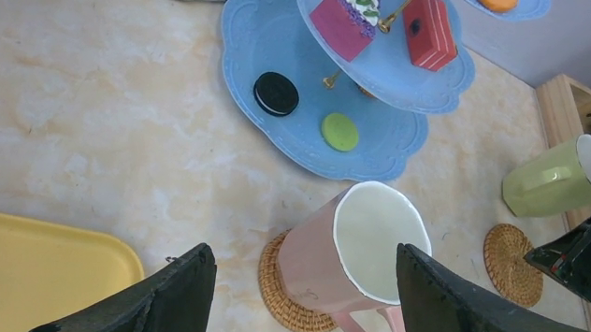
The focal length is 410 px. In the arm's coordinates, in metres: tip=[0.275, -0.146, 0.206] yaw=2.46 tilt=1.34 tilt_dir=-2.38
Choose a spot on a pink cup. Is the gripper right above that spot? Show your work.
Pink cup: pixel (338, 252)
Going straight down, the gripper lands at: (183, 322)
Gap right in the picture ≈ 0.060 m
Gap up in the picture ≈ 0.029 m
Picture right, in the arm's axes = (cos(yaw), sin(yaw)) = (cos(2.46), sin(2.46)) = (-0.777, 0.630)
Picture up, in the arm's axes = (-sin(yaw), cos(yaw)) = (-0.630, -0.777)
Move = gap right × picture right + gap up × picture up = 0.060 × (-0.777, 0.630) + 0.029 × (-0.630, -0.777) = (-0.065, 0.015) m
Goal = tip + move = (0.275, -0.146) + (-0.065, 0.015) = (0.210, -0.131) m
Distance to move = √((-0.065)² + 0.015²) = 0.067 m
Lined up (within 0.02 m)? 0.067 ≥ 0.02, so no
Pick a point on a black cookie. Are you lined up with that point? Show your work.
Black cookie: pixel (274, 89)
Going straight down, the gripper lands at: (183, 322)
Gap right in the picture ≈ 0.055 m
Gap up in the picture ≈ 0.226 m
Picture right, in the arm's axes = (cos(yaw), sin(yaw)) = (cos(2.46), sin(2.46)) = (-0.777, 0.630)
Picture up, in the arm's axes = (-sin(yaw), cos(yaw)) = (-0.630, -0.777)
Move = gap right × picture right + gap up × picture up = 0.055 × (-0.777, 0.630) + 0.226 × (-0.630, -0.777) = (-0.185, -0.141) m
Goal = tip + move = (0.275, -0.146) + (-0.185, -0.141) = (0.090, -0.287) m
Distance to move = √((-0.185)² + (-0.141)²) = 0.233 m
Lined up (within 0.02 m)? 0.233 ≥ 0.02, so no
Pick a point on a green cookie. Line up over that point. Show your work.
Green cookie: pixel (338, 127)
Going straight down, the gripper lands at: (183, 322)
Gap right in the picture ≈ 0.131 m
Gap up in the picture ≈ 0.208 m
Picture right, in the arm's axes = (cos(yaw), sin(yaw)) = (cos(2.46), sin(2.46)) = (-0.777, 0.630)
Picture up, in the arm's axes = (-sin(yaw), cos(yaw)) = (-0.630, -0.777)
Move = gap right × picture right + gap up × picture up = 0.131 × (-0.777, 0.630) + 0.208 × (-0.630, -0.777) = (-0.233, -0.079) m
Goal = tip + move = (0.275, -0.146) + (-0.233, -0.079) = (0.042, -0.225) m
Distance to move = √((-0.233)² + (-0.079)²) = 0.246 m
Already lined up (within 0.02 m)? 0.246 ≥ 0.02, so no
